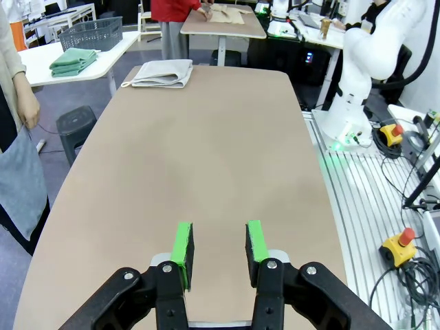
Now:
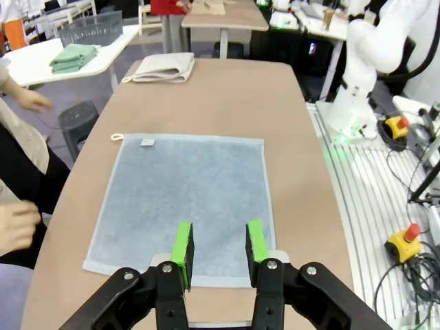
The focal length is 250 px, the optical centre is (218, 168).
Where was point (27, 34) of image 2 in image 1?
[27, 37]
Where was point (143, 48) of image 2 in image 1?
[142, 55]
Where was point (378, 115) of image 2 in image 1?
[373, 123]
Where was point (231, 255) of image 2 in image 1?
[227, 257]
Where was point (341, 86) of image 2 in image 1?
[336, 94]
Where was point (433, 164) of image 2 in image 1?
[427, 170]
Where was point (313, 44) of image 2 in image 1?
[310, 53]
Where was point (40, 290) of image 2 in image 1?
[36, 289]
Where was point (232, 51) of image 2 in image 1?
[230, 59]
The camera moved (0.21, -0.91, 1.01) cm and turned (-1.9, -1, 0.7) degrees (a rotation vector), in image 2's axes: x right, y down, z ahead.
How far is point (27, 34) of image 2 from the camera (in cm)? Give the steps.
Match in image 1: (27, 37)
Lens distortion: too large to triangulate
Estimated depth ≈ 283.8 cm
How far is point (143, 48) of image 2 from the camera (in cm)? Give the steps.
Match in image 1: (142, 55)
Lens distortion: too large to triangulate
Estimated depth ≈ 302.2 cm
